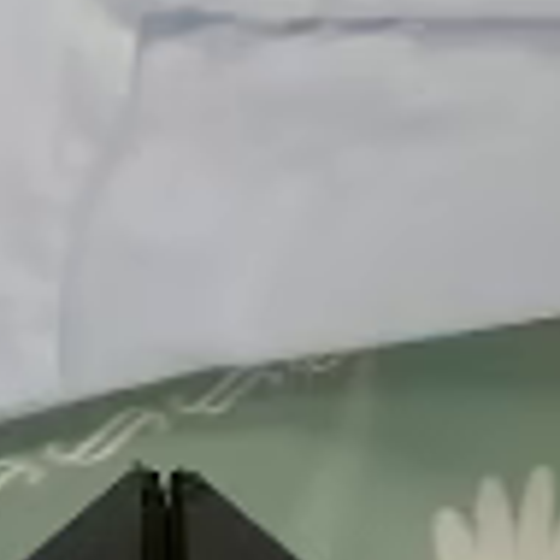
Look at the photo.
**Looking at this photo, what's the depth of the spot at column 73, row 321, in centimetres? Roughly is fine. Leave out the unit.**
32

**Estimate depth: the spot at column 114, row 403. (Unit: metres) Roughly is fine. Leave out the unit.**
0.33

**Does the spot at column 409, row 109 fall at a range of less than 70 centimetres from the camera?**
yep

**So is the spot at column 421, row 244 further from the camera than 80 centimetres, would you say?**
nope

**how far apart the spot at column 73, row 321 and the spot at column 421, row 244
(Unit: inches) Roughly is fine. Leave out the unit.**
4

